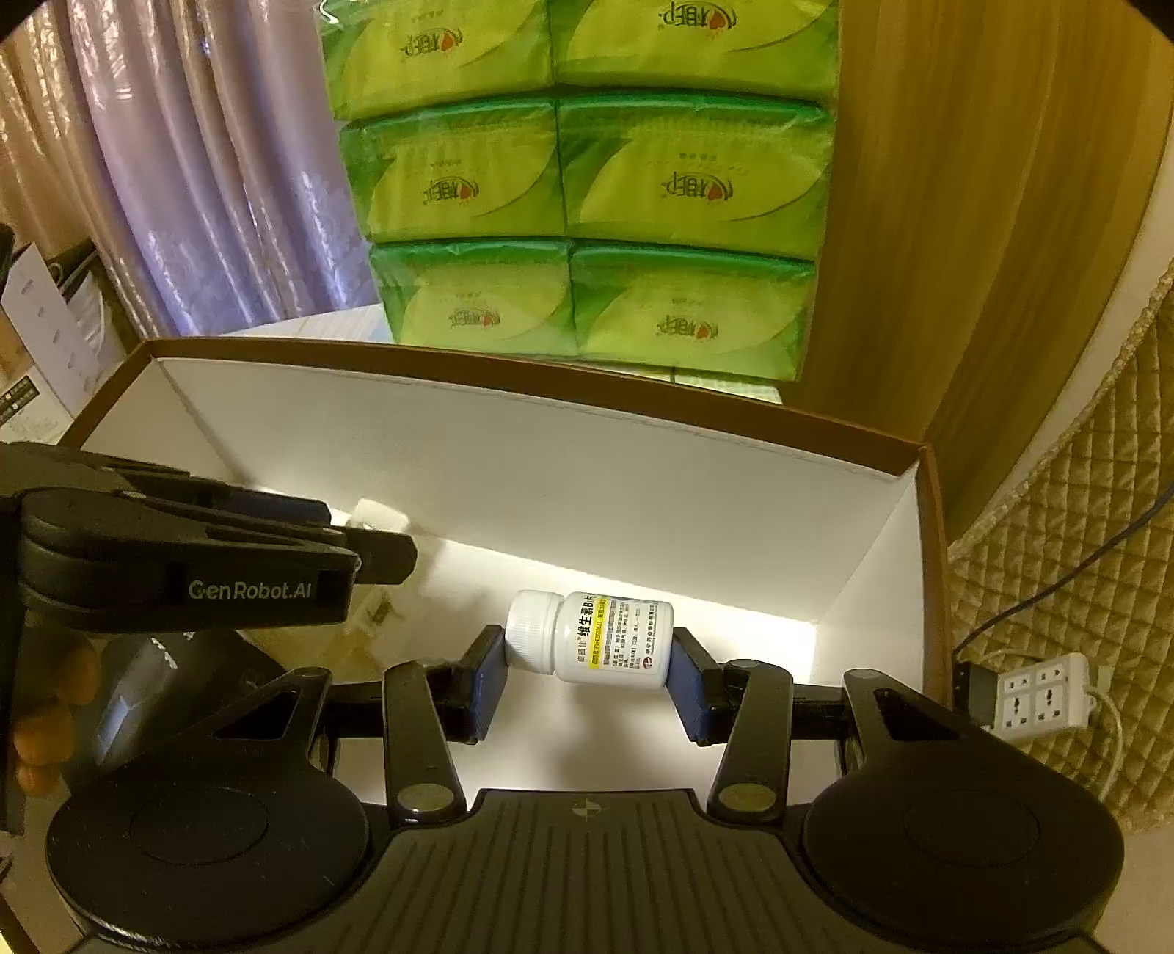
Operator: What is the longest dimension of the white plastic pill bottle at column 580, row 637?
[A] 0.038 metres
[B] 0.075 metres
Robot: A
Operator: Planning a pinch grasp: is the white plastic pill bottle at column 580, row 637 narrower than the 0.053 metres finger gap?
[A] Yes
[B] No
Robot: A
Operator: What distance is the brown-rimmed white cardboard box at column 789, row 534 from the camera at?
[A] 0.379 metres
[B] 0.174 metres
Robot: B
